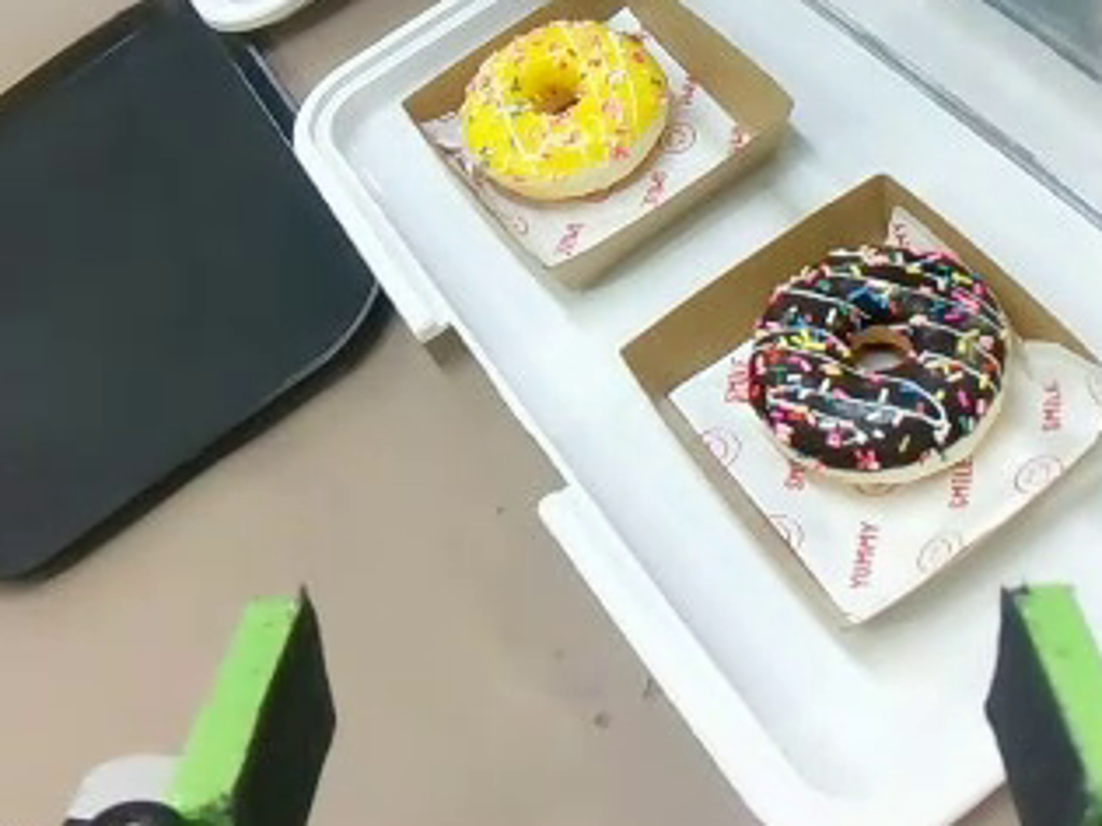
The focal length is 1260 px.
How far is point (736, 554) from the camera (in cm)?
43.7
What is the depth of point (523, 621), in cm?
45.0
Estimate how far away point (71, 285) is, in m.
0.625
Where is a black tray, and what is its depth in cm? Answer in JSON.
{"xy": [124, 274], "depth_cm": 62.1}
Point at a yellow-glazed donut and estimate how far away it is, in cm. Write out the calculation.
Location: (564, 106)
Endpoints: (463, 110), (666, 110)
Size in the image = 666 - 463 = 203 px
Actual size: about 9.3 cm
Distance = focal length * actual size / size in the image = 1260 * 9.3 / 203 = 57.7 cm
